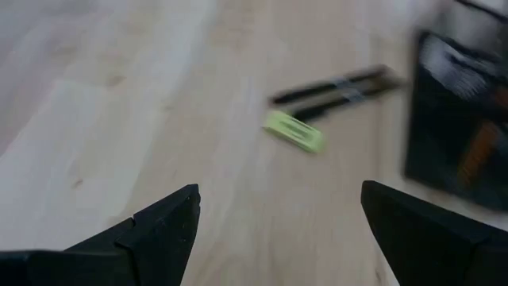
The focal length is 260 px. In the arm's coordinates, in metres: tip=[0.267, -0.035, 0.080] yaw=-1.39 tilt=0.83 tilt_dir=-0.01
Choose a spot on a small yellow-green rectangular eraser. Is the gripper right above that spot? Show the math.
Small yellow-green rectangular eraser: pixel (282, 125)
Going straight down, the gripper lands at: (246, 224)
Offset right in the image ≈ 0.031 m
Offset up in the image ≈ 0.084 m
Image right, in the arm's axes = (cos(yaw), sin(yaw)) = (cos(-1.39), sin(-1.39)) = (0.180, -0.984)
Image up, in the arm's axes = (-sin(yaw), cos(yaw)) = (0.984, 0.180)
Move = offset right × image right + offset up × image up = 0.031 × (0.180, -0.984) + 0.084 × (0.984, 0.180) = (0.088, -0.015) m
New position = tip + move = (0.267, -0.035) + (0.088, -0.015) = (0.355, -0.050) m
Length of the move = √(0.088² + (-0.015)²) = 0.089 m
Lined up (within 0.02 m)? 0.089 ≥ 0.02, so no
